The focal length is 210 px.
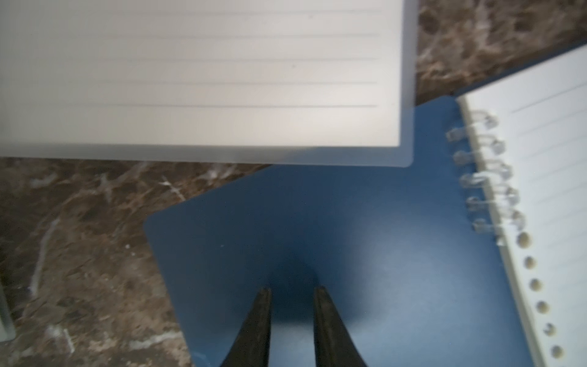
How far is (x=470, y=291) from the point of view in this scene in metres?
0.09

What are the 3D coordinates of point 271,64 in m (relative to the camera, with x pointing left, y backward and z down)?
(0.008, -0.085, -0.046)

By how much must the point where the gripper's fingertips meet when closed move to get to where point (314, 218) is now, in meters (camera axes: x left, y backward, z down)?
(-0.010, 0.001, -0.035)

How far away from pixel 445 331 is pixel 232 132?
0.13 meters

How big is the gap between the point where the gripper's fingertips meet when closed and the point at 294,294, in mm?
3

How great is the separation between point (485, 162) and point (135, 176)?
156mm

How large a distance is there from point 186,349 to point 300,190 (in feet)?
0.31

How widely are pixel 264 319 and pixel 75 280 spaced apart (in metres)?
0.10

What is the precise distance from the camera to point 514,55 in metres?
0.09

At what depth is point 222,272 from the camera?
9.8 cm

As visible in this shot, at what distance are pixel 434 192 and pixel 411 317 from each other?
5.6 centimetres

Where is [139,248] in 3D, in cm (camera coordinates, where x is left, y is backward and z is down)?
(7.3, -10.0, 3.0)

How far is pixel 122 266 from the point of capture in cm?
10.0

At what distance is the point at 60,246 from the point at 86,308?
31 mm

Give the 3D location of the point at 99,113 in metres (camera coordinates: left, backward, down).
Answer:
(0.081, -0.087, -0.028)

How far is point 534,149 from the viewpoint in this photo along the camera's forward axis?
8.5 centimetres

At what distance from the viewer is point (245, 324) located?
0.237ft

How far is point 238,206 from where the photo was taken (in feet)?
0.31

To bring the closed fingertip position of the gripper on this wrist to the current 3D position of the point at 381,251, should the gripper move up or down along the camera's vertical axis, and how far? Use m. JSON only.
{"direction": "up", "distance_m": 0.021}

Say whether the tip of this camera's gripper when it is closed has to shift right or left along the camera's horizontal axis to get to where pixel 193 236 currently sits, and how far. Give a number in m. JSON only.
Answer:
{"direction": "left", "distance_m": 0.046}

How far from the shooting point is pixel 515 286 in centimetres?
9.1

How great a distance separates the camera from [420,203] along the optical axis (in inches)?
3.59
